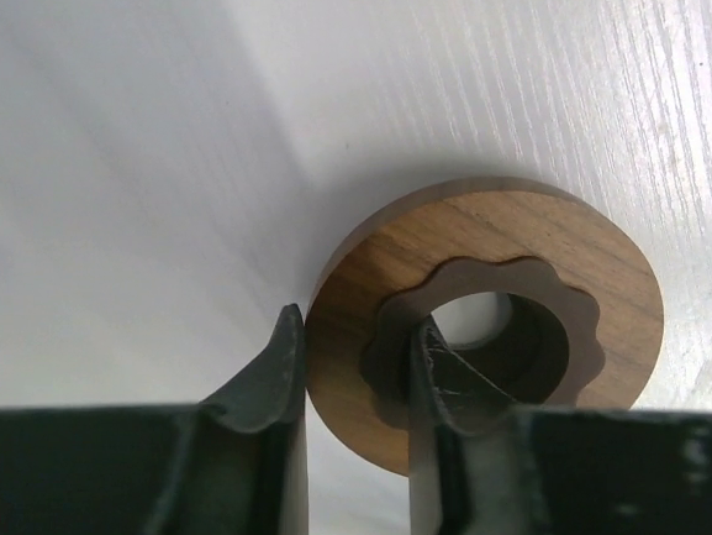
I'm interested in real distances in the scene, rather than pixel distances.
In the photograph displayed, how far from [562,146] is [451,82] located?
0.117 ft

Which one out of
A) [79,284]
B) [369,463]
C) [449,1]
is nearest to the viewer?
[369,463]

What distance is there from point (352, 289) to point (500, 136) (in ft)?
0.19

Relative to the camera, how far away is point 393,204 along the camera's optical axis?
0.13 m

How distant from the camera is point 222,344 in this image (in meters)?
0.17

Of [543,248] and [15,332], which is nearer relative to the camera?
[543,248]

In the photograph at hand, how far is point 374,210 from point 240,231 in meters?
0.04

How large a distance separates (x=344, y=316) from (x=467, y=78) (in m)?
0.07

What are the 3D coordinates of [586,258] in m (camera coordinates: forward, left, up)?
(0.120, -0.059, 0.002)

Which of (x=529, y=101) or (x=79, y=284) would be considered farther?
(x=79, y=284)

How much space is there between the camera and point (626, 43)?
0.380ft

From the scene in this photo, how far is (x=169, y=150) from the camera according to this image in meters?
0.14

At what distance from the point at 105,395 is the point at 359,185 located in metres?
0.13

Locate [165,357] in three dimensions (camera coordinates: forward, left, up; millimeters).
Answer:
(174, 68, -32)

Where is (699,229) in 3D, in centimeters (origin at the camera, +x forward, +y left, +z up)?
(13.7, -10.1, 1.1)

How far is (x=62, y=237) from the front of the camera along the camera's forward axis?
0.15 m

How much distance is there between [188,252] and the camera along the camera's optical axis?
0.501 feet

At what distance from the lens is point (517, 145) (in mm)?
130

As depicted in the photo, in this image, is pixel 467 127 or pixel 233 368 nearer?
pixel 467 127

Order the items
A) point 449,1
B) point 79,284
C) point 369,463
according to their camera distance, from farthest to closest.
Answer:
point 79,284 > point 449,1 > point 369,463

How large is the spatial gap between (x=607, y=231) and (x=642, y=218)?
3.0cm

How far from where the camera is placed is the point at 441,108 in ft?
0.41

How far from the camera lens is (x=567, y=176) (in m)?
0.13
